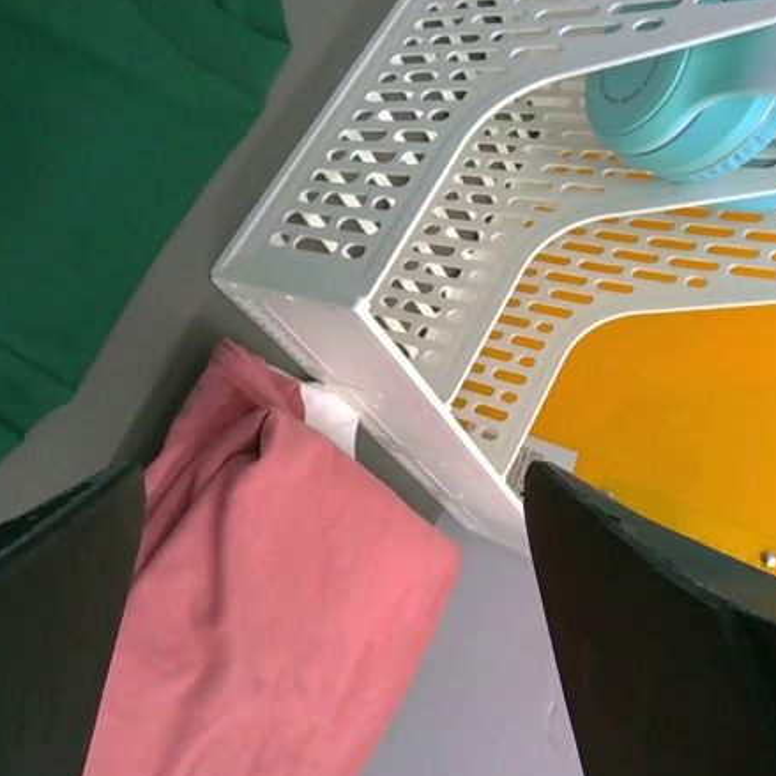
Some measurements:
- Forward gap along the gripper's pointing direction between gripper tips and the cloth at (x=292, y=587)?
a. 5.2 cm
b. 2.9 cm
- a
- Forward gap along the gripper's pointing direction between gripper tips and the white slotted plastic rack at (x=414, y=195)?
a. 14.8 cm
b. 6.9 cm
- a
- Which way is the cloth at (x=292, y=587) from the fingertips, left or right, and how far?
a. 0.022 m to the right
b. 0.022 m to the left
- b
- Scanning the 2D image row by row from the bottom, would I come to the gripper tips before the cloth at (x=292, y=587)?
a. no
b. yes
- a
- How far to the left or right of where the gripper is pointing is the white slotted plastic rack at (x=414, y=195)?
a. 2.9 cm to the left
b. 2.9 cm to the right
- b
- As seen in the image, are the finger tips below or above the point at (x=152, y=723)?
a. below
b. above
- b
